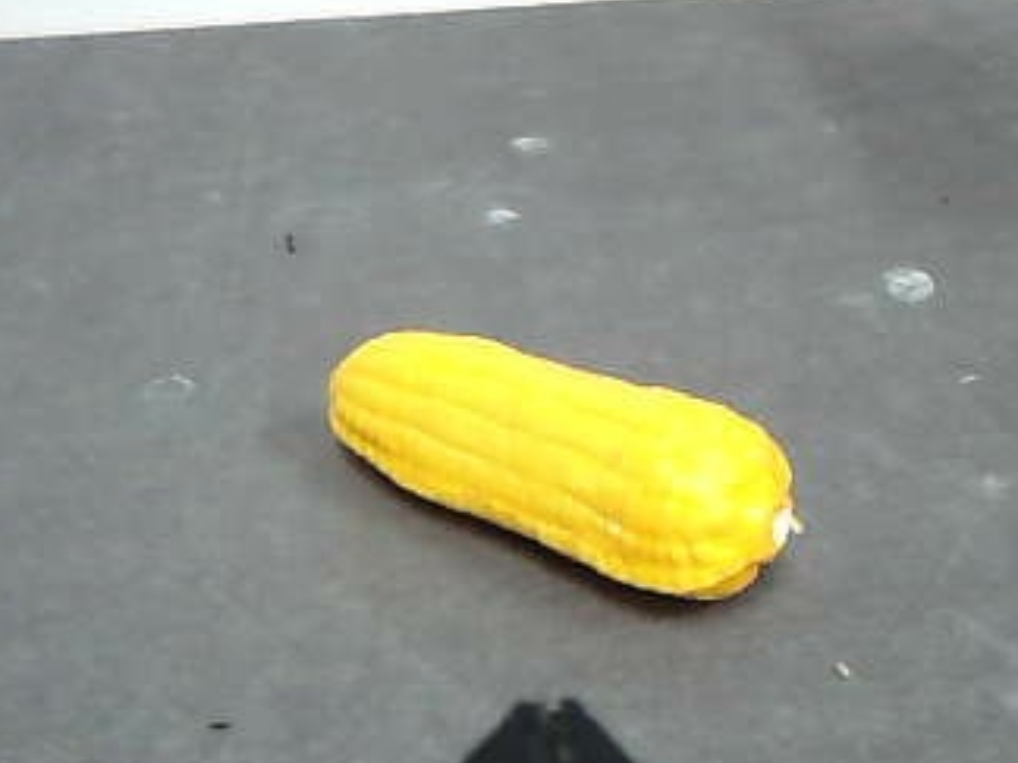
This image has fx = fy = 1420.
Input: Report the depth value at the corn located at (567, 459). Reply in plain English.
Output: The estimated depth of the corn located at (567, 459) from the camera is 31.9 cm.
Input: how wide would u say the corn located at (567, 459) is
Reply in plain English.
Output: The width across the corn located at (567, 459) works out to 4.2 cm.
